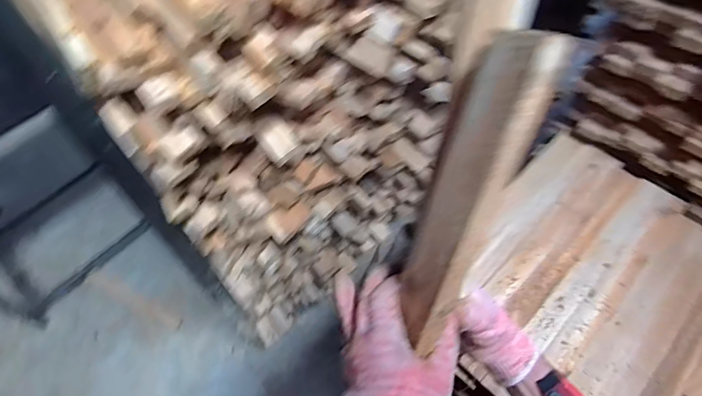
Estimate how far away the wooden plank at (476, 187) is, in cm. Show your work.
Edge pixels: (556, 32), (412, 345)
Actual size ≈ 25.2 cm
Size in the image = √((556 − 412)² + (345 − 32)²) = 345 px
Focal length ≈ 430 px
Distance = focal length × actual size / size in the image = 430 × 25.2 / 345 = 31.4 cm
